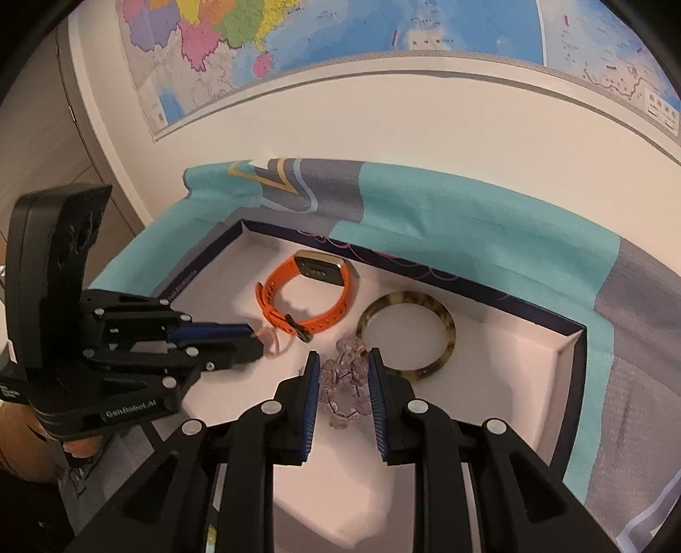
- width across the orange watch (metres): 0.066
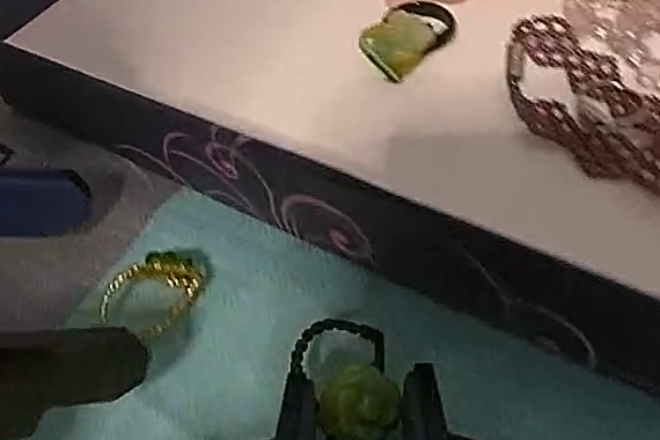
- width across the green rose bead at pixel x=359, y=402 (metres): 0.016
